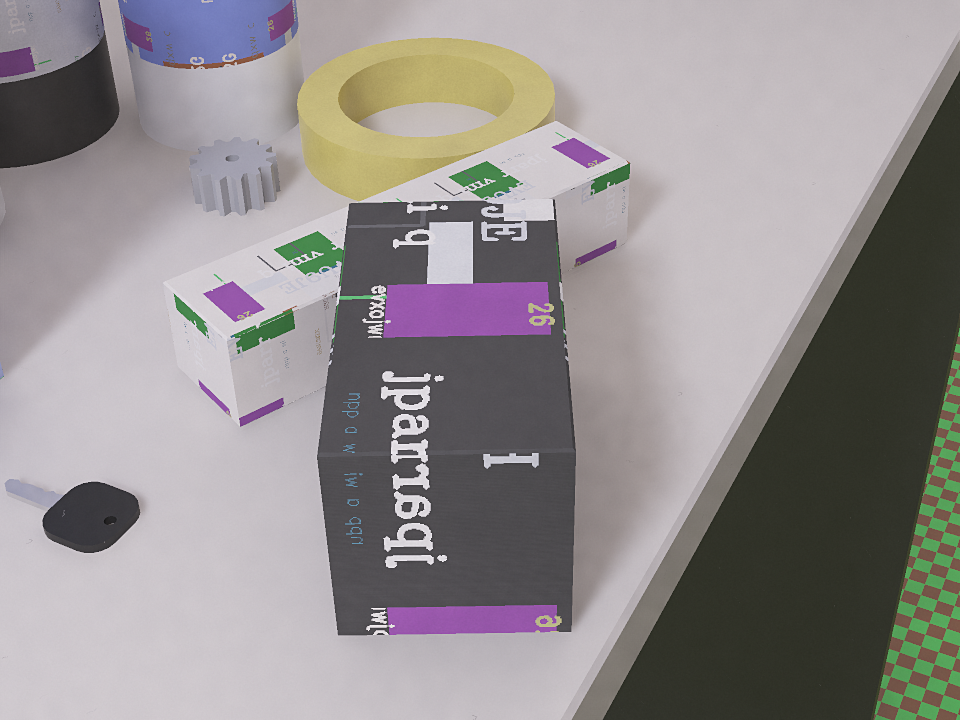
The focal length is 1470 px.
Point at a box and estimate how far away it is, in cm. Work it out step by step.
Location: (449, 422)
Edge pixels: (322, 419), (572, 415)
Span in the image = √((572 − 322)² + (419 − 415)²) = 250 px
True span ≈ 6.6 cm
Depth = focal length × true span ÷ span in the image = 1470 × 6.6 ÷ 250 = 38.8 cm
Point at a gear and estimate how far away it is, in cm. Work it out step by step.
Location: (234, 176)
Edge pixels: (192, 182), (277, 171)
Span in the image = √((277 − 192)² + (182 − 171)²) = 86 px
True span ≈ 3.6 cm
Depth = focal length × true span ÷ span in the image = 1470 × 3.6 ÷ 86 = 61.5 cm
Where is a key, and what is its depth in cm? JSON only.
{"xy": [81, 513], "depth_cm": 46.1}
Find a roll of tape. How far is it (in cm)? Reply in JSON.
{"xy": [413, 81], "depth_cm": 67.2}
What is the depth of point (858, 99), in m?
0.673
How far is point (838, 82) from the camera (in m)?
0.687
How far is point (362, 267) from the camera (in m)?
0.448
